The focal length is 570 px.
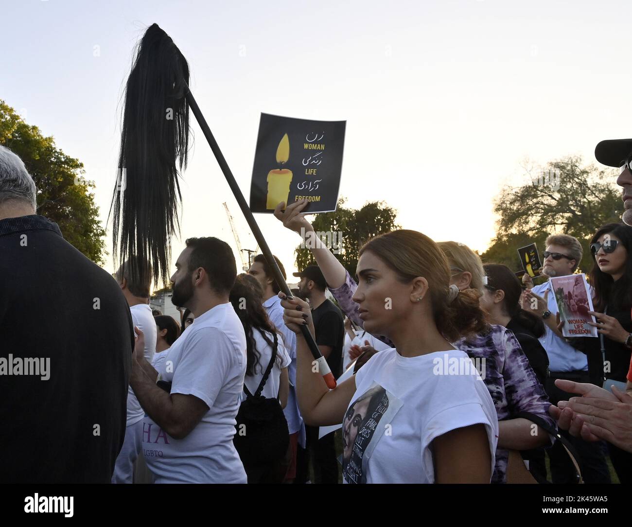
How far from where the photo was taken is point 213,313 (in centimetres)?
337

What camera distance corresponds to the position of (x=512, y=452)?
2.63 m

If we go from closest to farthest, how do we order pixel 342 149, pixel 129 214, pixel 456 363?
1. pixel 456 363
2. pixel 129 214
3. pixel 342 149

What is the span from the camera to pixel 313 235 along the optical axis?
301 cm

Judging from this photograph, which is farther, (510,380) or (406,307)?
(510,380)

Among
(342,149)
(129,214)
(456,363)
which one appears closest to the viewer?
(456,363)

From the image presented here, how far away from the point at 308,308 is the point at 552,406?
1.17 m

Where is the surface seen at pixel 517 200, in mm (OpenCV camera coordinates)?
(12960, -4080, 36969)

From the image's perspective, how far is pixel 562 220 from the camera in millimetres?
35844

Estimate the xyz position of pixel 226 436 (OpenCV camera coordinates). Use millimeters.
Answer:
(-496, 961, 3195)

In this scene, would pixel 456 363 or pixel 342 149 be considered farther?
pixel 342 149

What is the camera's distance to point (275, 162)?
9.89ft

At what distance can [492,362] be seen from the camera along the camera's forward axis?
2.75 meters

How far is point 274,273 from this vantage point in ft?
9.12

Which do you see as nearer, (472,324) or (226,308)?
(472,324)

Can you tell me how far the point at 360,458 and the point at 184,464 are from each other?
138cm

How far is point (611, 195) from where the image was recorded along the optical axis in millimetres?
35031

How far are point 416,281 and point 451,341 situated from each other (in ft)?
1.04

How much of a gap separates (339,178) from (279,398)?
2.43 m

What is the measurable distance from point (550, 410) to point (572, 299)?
10.4 ft

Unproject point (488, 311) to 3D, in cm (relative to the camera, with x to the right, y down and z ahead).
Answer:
(115, 32, 384)

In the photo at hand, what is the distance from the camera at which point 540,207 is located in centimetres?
3656

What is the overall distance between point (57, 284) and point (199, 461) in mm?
1341
